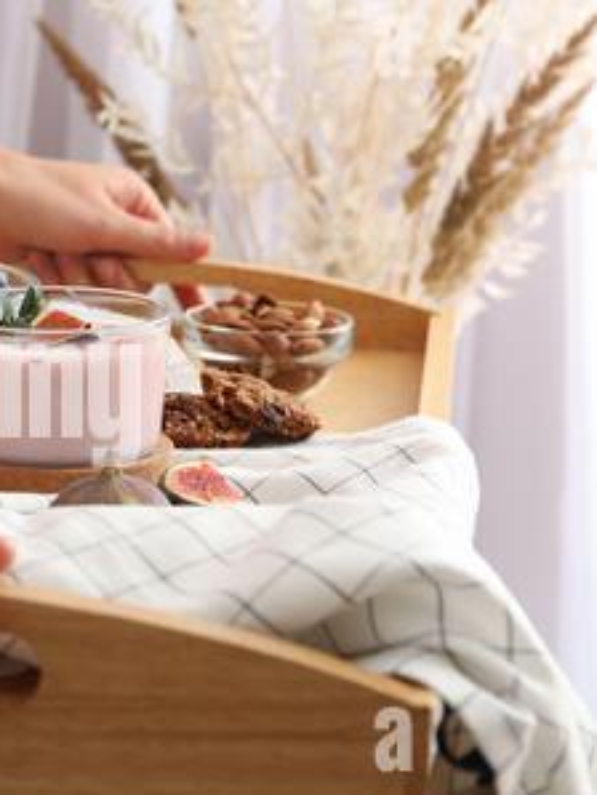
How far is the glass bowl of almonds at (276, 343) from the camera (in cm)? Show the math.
Edges: (187, 309), (341, 361)
True span ≈ 7.4 cm
Apparent span = √((341 - 187)² + (361 - 309)²) = 163 px
Focal length ≈ 2620 px
Depth = focal length · true span / apparent span = 2620 · 7.4 / 163 = 118.9 cm
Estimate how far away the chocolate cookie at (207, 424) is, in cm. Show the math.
Edges: (164, 430), (250, 431)
True span ≈ 3.4 cm
Apparent span = √((250 - 164)² + (431 - 430)²) = 86 px
Depth = focal length · true span / apparent span = 2620 · 3.4 / 86 = 103.6 cm
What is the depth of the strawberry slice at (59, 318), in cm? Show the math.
Edges: (34, 323), (91, 325)
True span ≈ 2.2 cm
Apparent span = √((91 - 34)² + (325 - 323)²) = 57 px
Depth = focal length · true span / apparent span = 2620 · 2.2 / 57 = 101.1 cm
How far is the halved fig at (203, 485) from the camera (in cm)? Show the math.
Edges: (163, 488), (240, 488)
True span ≈ 2.7 cm
Apparent span = 240 - 163 = 77 px
Depth = focal length · true span / apparent span = 2620 · 2.7 / 77 = 91.9 cm
